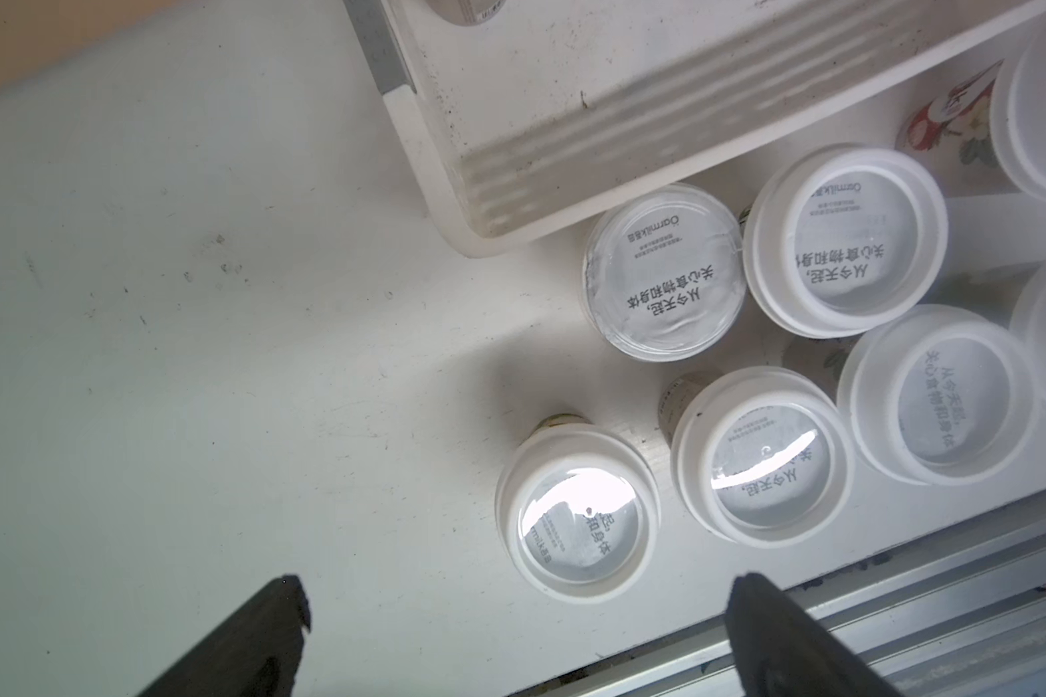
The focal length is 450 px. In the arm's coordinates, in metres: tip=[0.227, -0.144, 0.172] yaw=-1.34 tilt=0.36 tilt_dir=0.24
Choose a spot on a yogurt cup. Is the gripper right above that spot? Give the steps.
Yogurt cup: at (577, 497)
Spot straight below the gripper: (520, 442)
Offset right in the picture ≈ 0.024 m
Offset up in the picture ≈ -0.018 m
Picture right, in the arm's axes = (cos(yaw), sin(yaw)) = (cos(-1.34), sin(-1.34)) = (0.229, -0.973)
Picture up, in the arm's axes = (-sin(yaw), cos(yaw)) = (0.973, 0.229)
Move = offset right × picture right + offset up × picture up = 0.024 × (0.229, -0.973) + (-0.018) × (0.973, 0.229) = (-0.012, -0.027) m
Goal = tip + move = (0.227, -0.144) + (-0.012, -0.027) = (0.215, -0.171) m
Length of the move = √((-0.012)² + (-0.027)²) = 0.030 m
Lined up (within 0.02 m)? 0.030 ≥ 0.02, so no
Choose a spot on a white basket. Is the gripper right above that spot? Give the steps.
White basket: at (648, 62)
Spot straight below the gripper: (520, 442)
Offset right in the picture ≈ 0.067 m
Offset up in the picture ≈ 0.171 m
Picture right, in the arm's axes = (cos(yaw), sin(yaw)) = (cos(-1.34), sin(-1.34)) = (0.229, -0.973)
Picture up, in the arm's axes = (-sin(yaw), cos(yaw)) = (0.973, 0.229)
Move = offset right × picture right + offset up × picture up = 0.067 × (0.229, -0.973) + 0.171 × (0.973, 0.229) = (0.182, -0.026) m
Goal = tip + move = (0.227, -0.144) + (0.182, -0.026) = (0.409, -0.170) m
Length of the move = √(0.182² + (-0.026)²) = 0.184 m
Lined up (within 0.02 m)? 0.184 ≥ 0.02, so no
